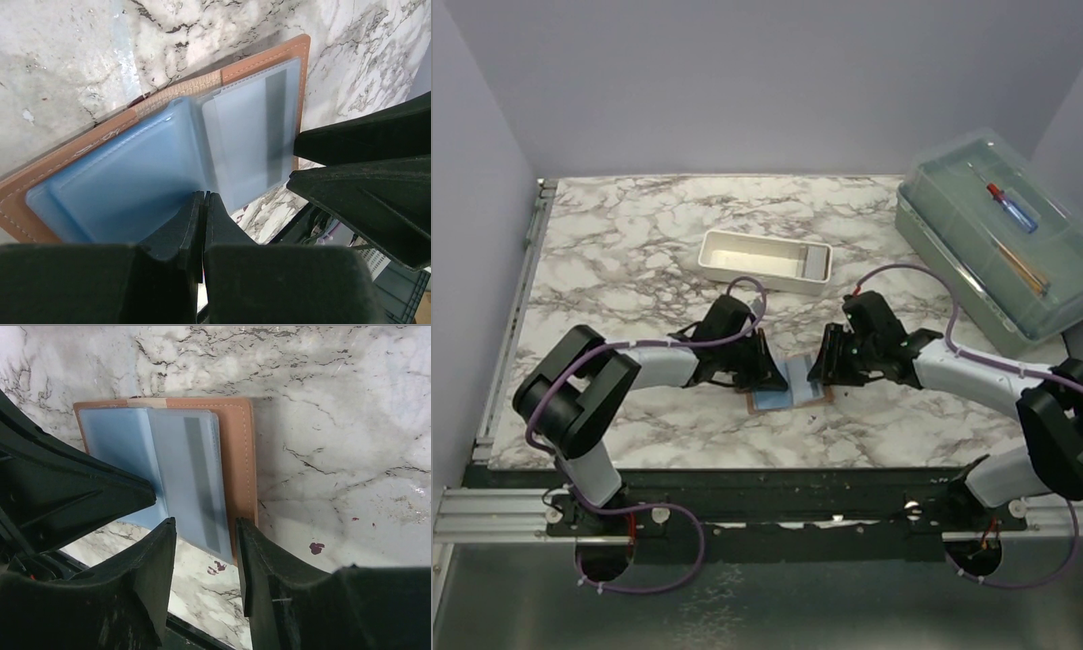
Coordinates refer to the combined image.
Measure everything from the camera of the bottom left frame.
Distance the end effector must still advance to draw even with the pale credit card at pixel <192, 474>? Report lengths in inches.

1.0 in.

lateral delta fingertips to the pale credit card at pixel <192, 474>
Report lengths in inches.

0.4 in to the left.

